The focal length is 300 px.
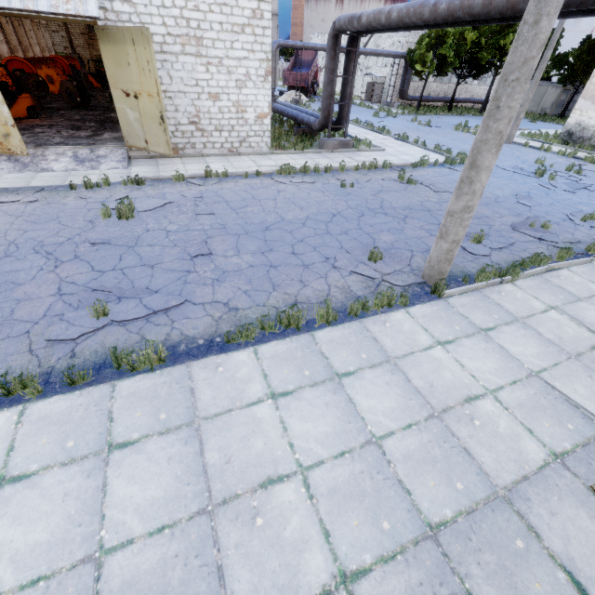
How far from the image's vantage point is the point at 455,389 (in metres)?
4.37

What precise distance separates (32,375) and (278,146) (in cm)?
1510

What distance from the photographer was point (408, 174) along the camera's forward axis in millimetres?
13414

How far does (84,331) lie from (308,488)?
162 inches

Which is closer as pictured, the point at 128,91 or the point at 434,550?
the point at 434,550

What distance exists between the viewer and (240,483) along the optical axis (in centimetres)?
323

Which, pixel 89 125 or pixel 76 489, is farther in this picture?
pixel 89 125

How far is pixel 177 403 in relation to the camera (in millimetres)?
3938

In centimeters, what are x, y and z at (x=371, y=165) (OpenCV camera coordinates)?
(337, -604, 1356)

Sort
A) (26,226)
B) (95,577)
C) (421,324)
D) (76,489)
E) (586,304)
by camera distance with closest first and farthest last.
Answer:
(95,577)
(76,489)
(421,324)
(586,304)
(26,226)

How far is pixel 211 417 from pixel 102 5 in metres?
14.4

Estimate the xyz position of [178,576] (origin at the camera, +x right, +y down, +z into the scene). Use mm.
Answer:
(-1047, 2467, 2627)

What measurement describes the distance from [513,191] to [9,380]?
53.4 feet

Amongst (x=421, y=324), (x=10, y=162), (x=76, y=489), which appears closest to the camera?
(x=76, y=489)

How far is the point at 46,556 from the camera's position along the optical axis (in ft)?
8.80

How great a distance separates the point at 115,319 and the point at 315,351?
11.2ft

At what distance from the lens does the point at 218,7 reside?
11336mm

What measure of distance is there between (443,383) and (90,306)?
5749 millimetres

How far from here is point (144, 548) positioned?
2.77 metres

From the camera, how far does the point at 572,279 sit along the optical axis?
7027 millimetres

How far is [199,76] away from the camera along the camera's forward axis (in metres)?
12.3

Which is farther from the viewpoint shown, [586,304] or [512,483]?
[586,304]

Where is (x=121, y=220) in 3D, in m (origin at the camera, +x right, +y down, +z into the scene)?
(-4.69, -2.04, 7.93)
